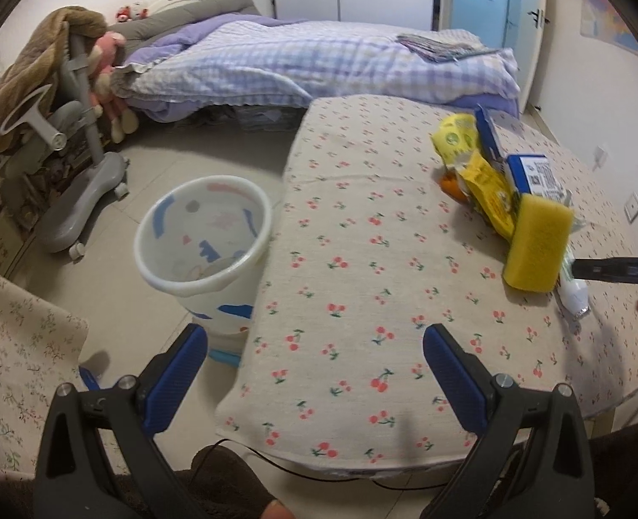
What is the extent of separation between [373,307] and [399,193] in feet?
0.488

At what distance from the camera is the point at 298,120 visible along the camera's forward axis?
38.67 inches

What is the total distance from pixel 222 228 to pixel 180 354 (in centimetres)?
36.1

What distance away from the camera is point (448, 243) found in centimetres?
23.9

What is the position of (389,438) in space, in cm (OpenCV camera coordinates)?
(5.0, 12.5, 14.5)

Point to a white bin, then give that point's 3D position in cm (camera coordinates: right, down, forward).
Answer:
(205, 238), at (-19.4, -3.6, 41.5)

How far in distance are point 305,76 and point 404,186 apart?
49.5 centimetres

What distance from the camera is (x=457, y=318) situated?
0.192 metres

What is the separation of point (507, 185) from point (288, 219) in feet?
0.830

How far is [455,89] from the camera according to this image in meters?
0.398

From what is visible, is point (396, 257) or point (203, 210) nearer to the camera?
point (396, 257)

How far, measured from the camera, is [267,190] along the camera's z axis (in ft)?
2.568

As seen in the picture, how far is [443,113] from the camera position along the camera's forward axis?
42.3cm

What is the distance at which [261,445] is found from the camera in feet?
0.513

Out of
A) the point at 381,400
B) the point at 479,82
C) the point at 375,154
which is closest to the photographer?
the point at 381,400

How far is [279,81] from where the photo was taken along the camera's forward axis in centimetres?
58.4

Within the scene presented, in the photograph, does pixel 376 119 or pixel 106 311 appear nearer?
pixel 376 119

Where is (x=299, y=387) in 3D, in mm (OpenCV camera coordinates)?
(-14, 94, 174)

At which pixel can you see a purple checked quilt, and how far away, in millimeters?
(325,61), 519 millimeters
